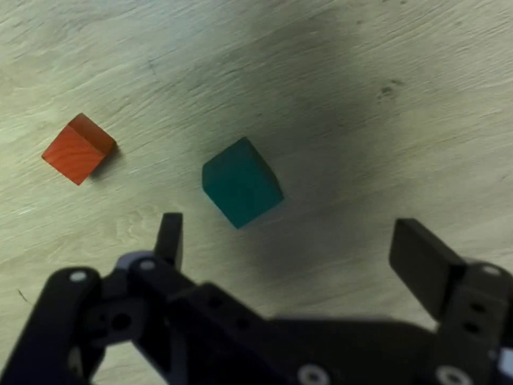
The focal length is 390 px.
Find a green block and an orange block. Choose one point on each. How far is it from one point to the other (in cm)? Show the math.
Green block: pixel (242, 184), depth ≈ 31.9 cm
Orange block: pixel (78, 151), depth ≈ 32.3 cm
Offset in the image plane ≈ 13.7 cm
Depth offset = 32.3 - 31.9 = 0.4 cm
Distance = sqrt(offset in the image plane^2 + depth offset^2) = sqrt(13.7^2 + 0.4^2) = 13.7 cm
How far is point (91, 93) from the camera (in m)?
0.335
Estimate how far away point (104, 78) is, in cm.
33.0
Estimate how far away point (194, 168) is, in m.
0.366
